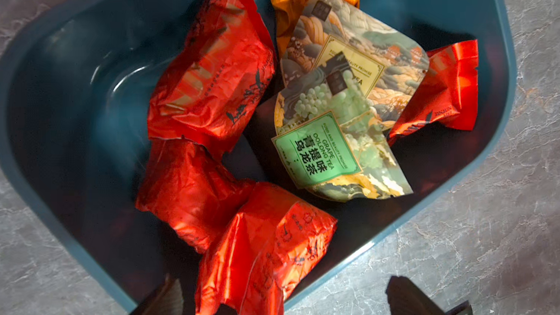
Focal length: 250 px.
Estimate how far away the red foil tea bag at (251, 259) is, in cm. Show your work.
Actual size ≈ 4.3 cm
Endpoints: (219, 240), (295, 285)
Apparent size = √((295 − 219)² + (285 − 240)²) = 88 px
Depth = focal length × actual size / apparent size = 250 × 4.3 / 88 = 12.2 cm
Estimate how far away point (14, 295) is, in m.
0.165
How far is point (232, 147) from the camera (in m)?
0.164
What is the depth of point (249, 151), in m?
0.182
